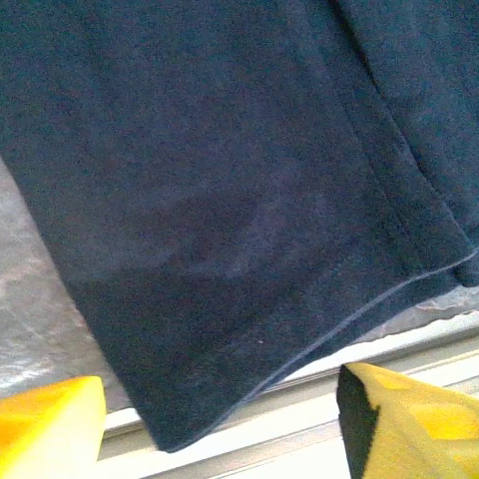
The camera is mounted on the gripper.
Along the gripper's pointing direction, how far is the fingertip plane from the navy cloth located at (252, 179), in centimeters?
Approximately 6.7 cm.

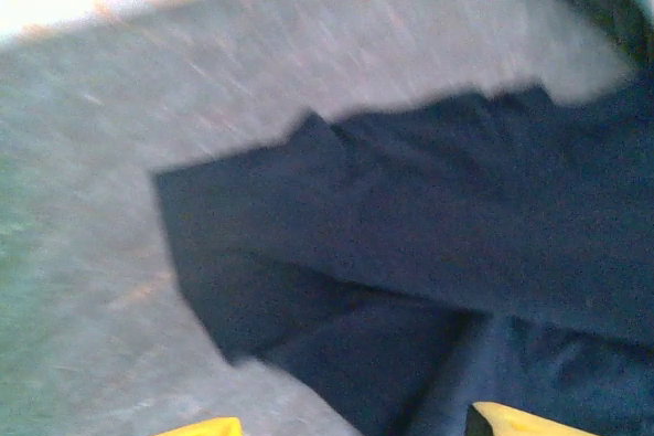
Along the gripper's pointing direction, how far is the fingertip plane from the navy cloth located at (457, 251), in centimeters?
Approximately 22.1 cm.

